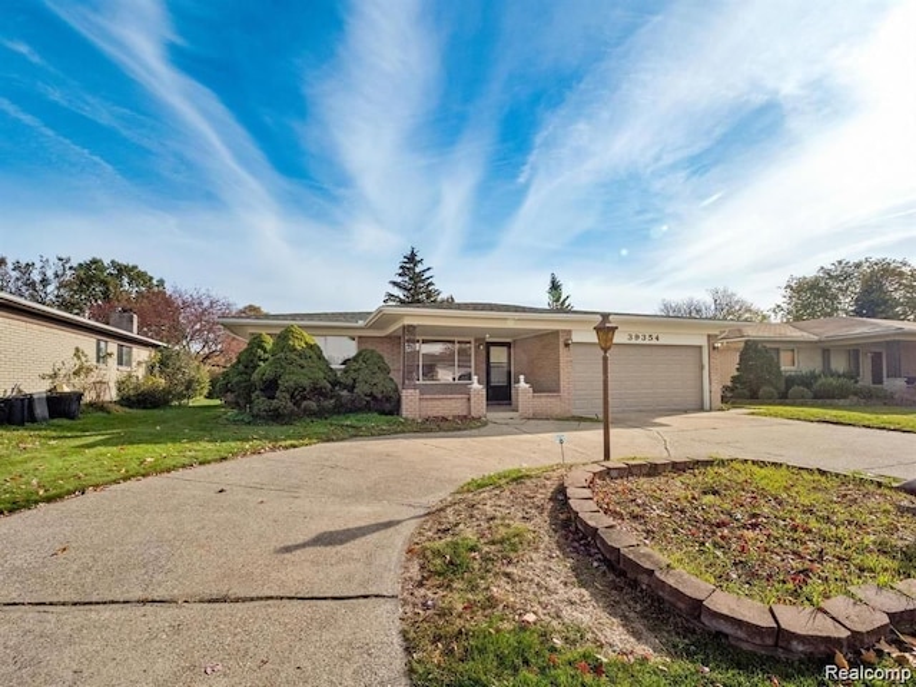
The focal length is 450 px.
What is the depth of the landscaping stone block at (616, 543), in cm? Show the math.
Edges: (595, 537), (619, 562)
Actual span ≈ 25.0 cm
Apparent span = √((619 − 595)² + (562 − 537)²) = 35 px
Distance from the camera = focal length × actual span / apparent span = 450 × 25.0 / 35 = 321.4 cm
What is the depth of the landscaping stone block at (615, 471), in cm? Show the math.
Edges: (603, 470), (628, 470)
Actual span ≈ 28.8 cm
Apparent span = 628 − 603 = 25 px
Distance from the camera = focal length × actual span / apparent span = 450 × 28.8 / 25 = 518.4 cm
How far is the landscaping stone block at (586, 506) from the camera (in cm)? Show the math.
Edges: (569, 506), (597, 504)
Actual span ≈ 24.1 cm
Apparent span = √((597 − 569)² + (506 − 504)²) = 28 px
Distance from the camera = focal length × actual span / apparent span = 450 × 24.1 / 28 = 387.3 cm
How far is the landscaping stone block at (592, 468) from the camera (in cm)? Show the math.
Edges: (576, 468), (605, 468)
Actual span ≈ 33.6 cm
Apparent span = 605 − 576 = 29 px
Distance from the camera = focal length × actual span / apparent span = 450 × 33.6 / 29 = 521.4 cm
